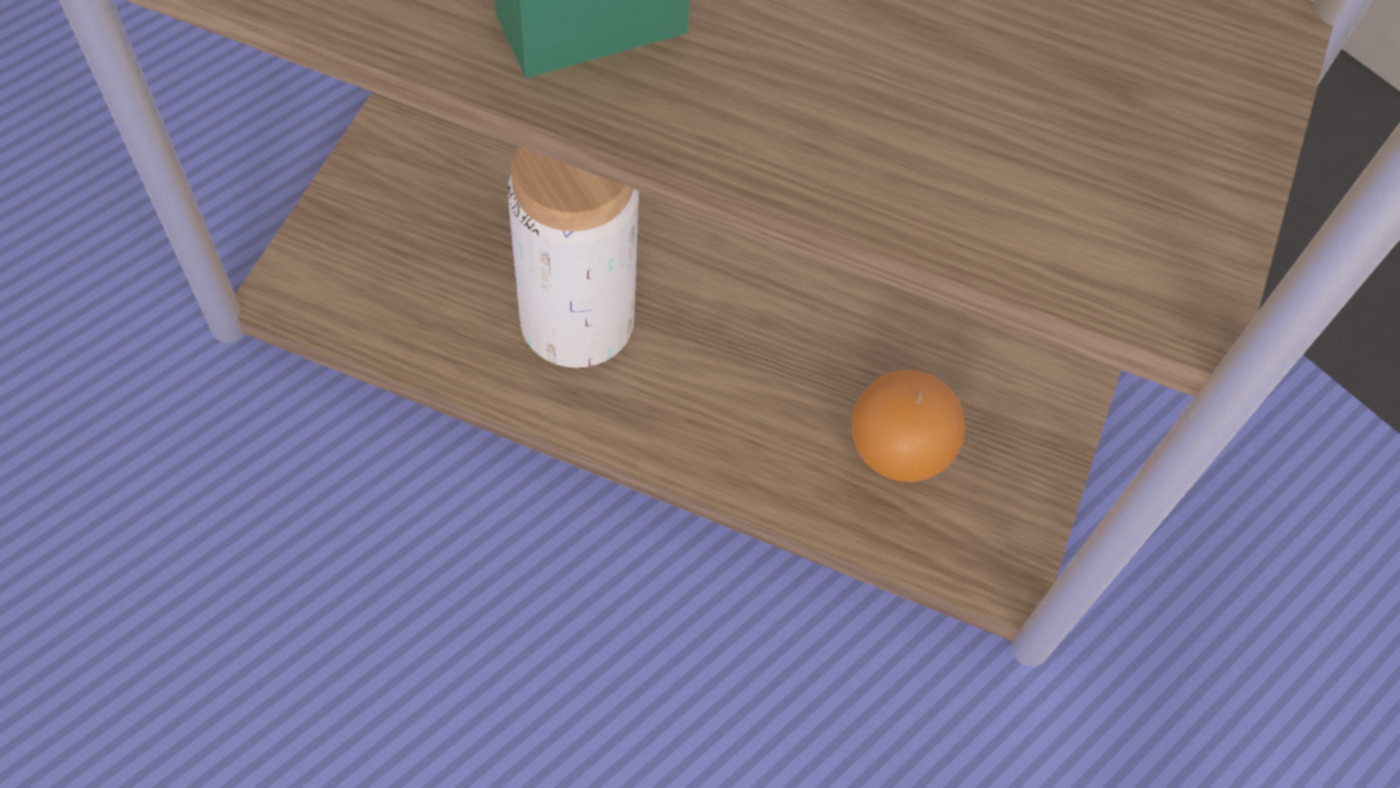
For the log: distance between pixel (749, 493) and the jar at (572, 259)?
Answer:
The segment joining pixel (749, 493) and the jar at (572, 259) has a length of 16.8cm.
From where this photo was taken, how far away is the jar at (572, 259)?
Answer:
The z-distance from the camera to the jar at (572, 259) is 73.0cm.
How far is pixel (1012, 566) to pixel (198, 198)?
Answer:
Taking depth into account, pixel (1012, 566) and pixel (198, 198) are 52.9cm apart.
